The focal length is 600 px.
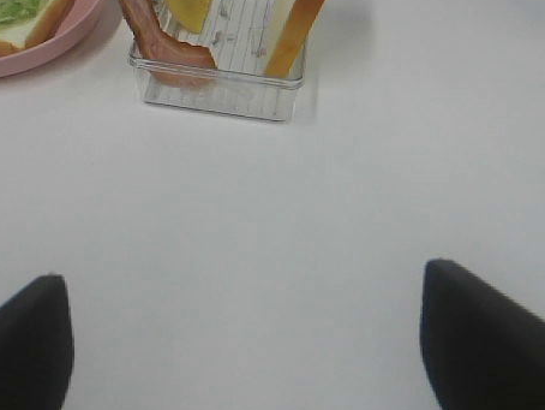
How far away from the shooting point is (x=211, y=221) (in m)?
0.413

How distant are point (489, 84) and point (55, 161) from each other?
360 mm

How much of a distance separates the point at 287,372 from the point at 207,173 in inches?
5.97

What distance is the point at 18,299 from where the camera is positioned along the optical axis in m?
0.103

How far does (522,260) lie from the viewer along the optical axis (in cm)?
42.1

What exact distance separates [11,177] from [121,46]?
15.7 cm

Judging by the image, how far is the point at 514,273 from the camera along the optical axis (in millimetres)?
414

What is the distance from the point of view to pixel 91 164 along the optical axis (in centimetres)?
43.0

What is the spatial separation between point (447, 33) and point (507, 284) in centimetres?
25.5

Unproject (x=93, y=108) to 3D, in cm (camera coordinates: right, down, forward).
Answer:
(-14.1, -7.5, 46.1)

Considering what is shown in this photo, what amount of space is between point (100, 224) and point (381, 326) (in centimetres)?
19.3

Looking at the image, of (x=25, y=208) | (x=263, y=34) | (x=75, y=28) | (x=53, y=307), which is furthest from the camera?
(x=263, y=34)

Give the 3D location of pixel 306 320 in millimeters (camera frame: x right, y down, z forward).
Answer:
(21, 70, 378)

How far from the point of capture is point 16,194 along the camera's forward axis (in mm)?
409

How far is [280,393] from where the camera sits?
352 mm

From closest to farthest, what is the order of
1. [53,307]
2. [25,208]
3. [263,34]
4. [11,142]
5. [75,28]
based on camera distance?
[53,307] → [25,208] → [11,142] → [75,28] → [263,34]

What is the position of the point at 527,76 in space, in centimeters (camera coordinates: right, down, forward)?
(22.0, -11.2, 52.9)

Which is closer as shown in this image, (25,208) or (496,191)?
(25,208)

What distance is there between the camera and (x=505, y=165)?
0.468 meters

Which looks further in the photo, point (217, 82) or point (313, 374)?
point (217, 82)

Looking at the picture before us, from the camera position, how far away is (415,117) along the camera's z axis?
0.489 metres

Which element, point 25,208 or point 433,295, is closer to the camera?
point 433,295

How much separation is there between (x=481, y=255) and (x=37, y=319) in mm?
366
